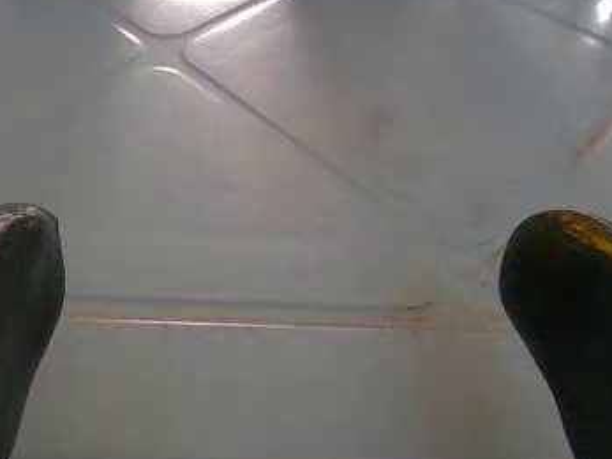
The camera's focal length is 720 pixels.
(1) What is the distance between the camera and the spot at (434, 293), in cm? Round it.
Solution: 13 cm
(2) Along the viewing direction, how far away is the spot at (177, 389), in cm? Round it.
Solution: 12 cm
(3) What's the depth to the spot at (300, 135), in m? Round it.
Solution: 0.17 m
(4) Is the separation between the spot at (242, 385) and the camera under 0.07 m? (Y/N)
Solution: N
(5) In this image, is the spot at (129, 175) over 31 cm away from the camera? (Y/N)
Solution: N
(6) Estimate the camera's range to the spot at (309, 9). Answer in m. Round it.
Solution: 0.22 m
